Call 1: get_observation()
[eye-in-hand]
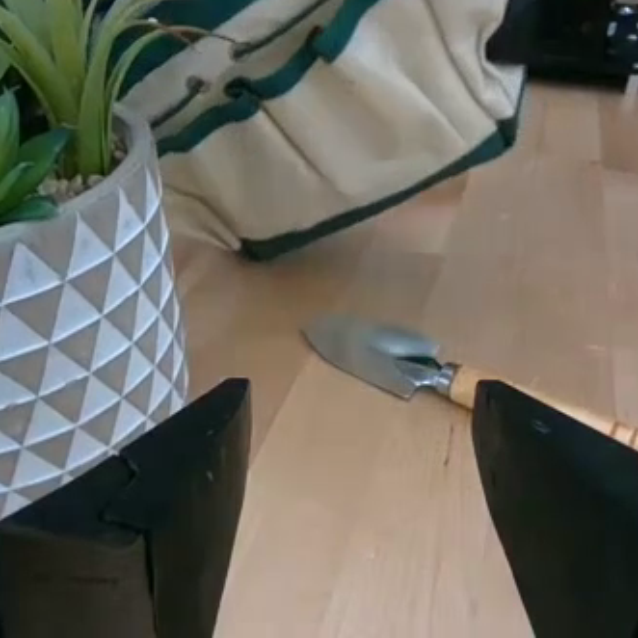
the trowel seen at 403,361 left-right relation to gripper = right
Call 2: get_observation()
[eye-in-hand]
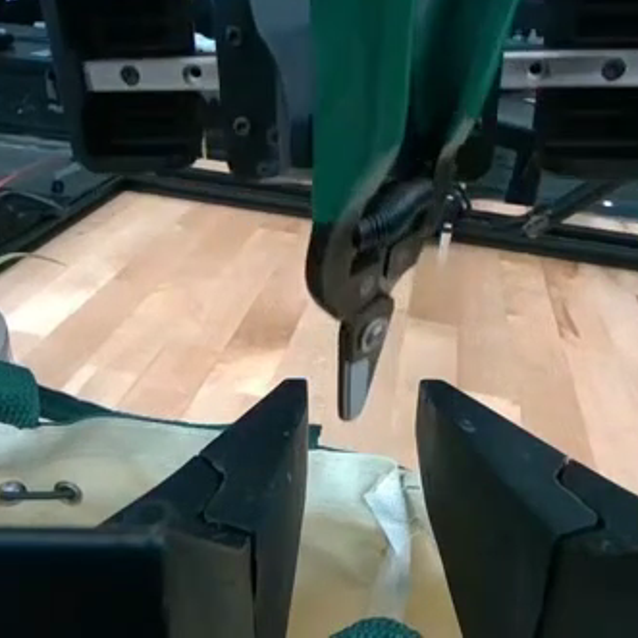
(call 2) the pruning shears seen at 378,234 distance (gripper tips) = 3.8 centimeters
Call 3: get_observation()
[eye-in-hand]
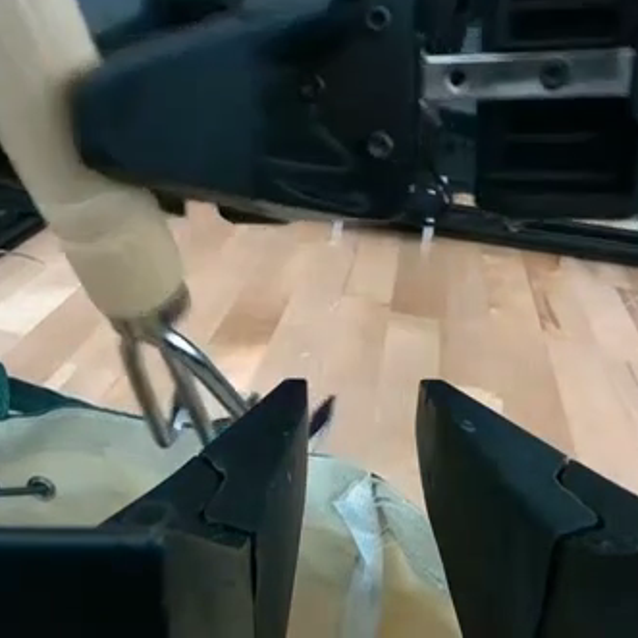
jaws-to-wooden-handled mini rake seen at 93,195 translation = left: 4.3 centimeters, up: 3.7 centimeters, forward: 0.1 centimeters
